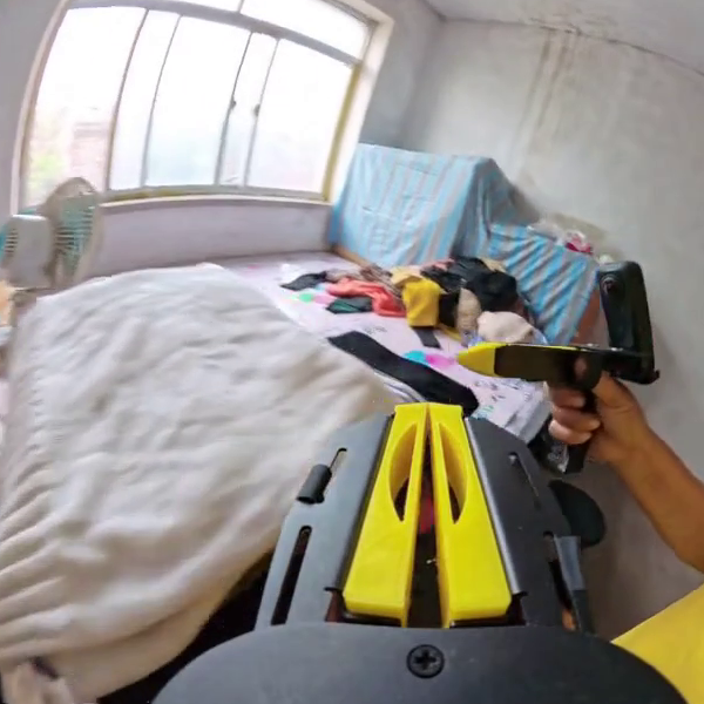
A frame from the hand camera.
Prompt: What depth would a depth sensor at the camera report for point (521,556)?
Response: 57 mm

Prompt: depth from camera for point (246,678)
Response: 37 mm

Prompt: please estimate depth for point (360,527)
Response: 73 mm

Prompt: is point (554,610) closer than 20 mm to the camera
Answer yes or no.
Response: no

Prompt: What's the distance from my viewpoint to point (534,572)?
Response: 53 mm

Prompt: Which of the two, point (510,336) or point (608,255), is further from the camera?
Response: point (608,255)

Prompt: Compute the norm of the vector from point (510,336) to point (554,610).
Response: 1602 mm

